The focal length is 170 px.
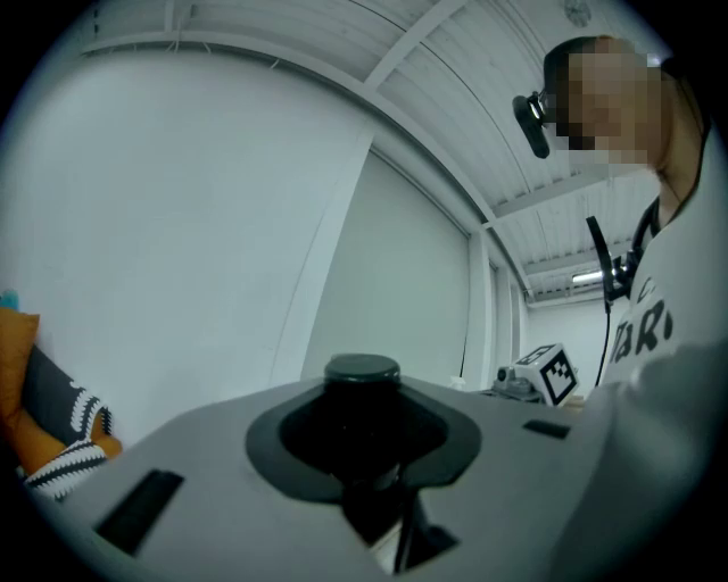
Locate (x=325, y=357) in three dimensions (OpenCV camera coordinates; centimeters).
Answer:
(-15.8, 30.0, 73.8)

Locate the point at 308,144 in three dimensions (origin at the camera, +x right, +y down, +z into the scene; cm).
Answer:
(-25.3, -71.1, 66.5)

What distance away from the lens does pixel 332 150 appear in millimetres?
737

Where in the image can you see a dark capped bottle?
[362,370]

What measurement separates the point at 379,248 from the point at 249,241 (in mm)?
714

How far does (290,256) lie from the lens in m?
0.559

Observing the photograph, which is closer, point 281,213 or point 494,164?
point 281,213

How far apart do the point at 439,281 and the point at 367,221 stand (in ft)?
2.518

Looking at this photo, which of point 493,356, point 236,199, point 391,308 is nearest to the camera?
point 236,199

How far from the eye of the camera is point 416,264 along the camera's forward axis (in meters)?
1.191

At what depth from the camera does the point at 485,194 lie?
1536 millimetres

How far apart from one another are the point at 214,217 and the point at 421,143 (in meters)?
1.633

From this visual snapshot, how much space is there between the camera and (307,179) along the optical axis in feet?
2.091

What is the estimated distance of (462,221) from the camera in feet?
5.454

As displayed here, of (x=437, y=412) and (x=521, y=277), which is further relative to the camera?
(x=521, y=277)

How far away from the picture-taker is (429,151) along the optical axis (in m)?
1.227

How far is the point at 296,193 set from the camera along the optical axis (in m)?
0.601

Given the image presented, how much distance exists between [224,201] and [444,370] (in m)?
1.655
